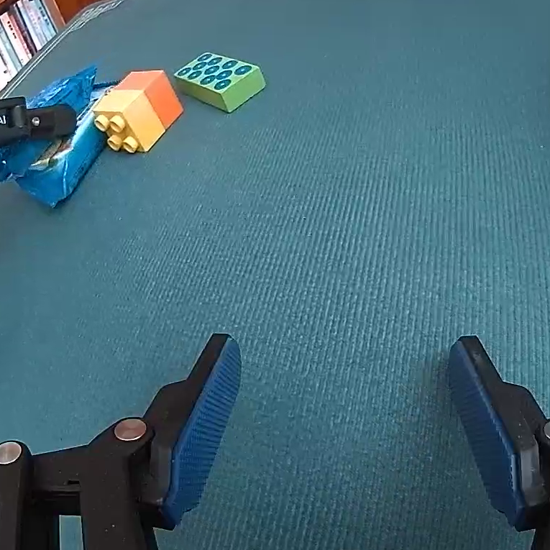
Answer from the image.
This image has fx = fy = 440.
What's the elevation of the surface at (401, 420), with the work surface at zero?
Roughly 0.0 centimeters.

